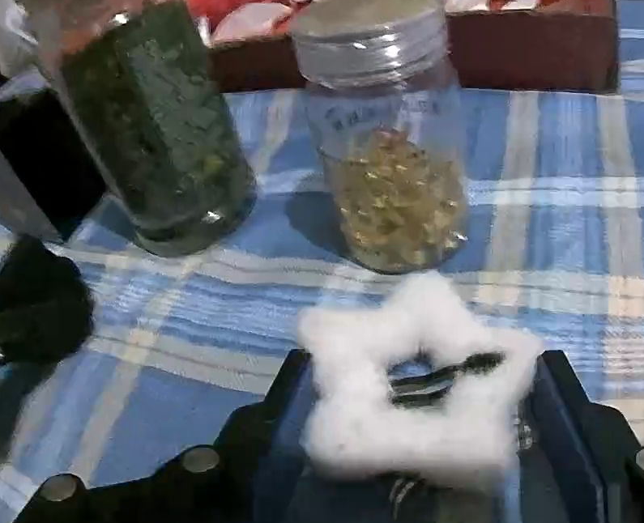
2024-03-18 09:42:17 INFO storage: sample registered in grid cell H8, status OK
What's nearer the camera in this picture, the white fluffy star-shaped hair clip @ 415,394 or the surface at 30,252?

the white fluffy star-shaped hair clip @ 415,394

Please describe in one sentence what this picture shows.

A black gripper is at a white fluffy star-shaped item above a blue plaid cloth, on which stand a jar with dark green contents, a clear jar with golden contents and a silver lid, and several other objects.

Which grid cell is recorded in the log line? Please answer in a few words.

Grid cell H8.

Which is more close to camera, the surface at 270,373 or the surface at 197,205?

the surface at 270,373

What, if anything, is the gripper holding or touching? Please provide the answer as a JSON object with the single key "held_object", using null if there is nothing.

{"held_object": "white fluffy star-shaped item"}

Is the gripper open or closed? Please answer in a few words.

Partly open, around an item.

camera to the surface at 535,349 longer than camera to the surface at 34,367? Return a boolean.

false

